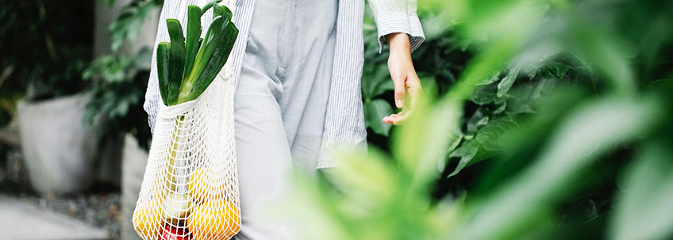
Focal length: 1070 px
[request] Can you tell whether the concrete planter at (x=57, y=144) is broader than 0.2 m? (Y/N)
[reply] Y
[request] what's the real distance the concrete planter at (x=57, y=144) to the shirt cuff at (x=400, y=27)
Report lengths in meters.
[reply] 3.01
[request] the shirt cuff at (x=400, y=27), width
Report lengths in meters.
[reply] 0.10
